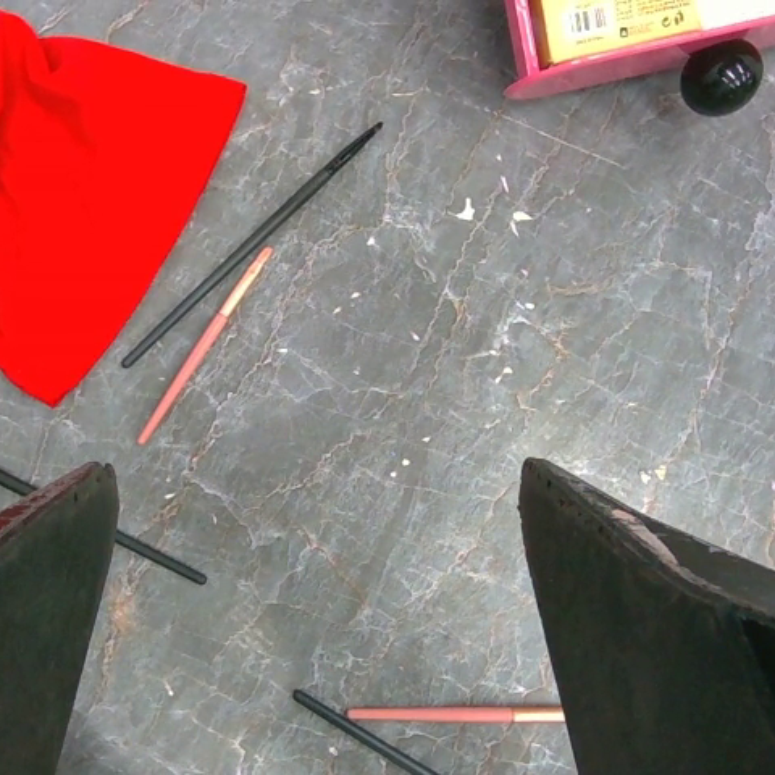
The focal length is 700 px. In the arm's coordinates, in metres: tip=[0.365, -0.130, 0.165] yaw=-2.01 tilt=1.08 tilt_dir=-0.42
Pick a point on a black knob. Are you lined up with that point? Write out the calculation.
Black knob: pixel (724, 71)
Going straight down, the gripper lands at: (335, 501)
Gap right in the image ≈ 0.162 m
Gap up in the image ≈ 0.170 m
Image right, in the arm's axes = (cos(yaw), sin(yaw)) = (cos(-2.01), sin(-2.01)) = (-0.425, -0.905)
Image up, in the arm's axes = (-sin(yaw), cos(yaw)) = (0.905, -0.425)
Move = gap right × image right + gap up × image up = 0.162 × (-0.425, -0.905) + 0.170 × (0.905, -0.425) = (0.085, -0.219) m
Target = tip + move = (0.365, -0.130) + (0.085, -0.219) = (0.450, -0.349) m
Length of the move = √(0.085² + (-0.219)²) = 0.235 m
Lined up (within 0.02 m)? 0.235 ≥ 0.02, so no
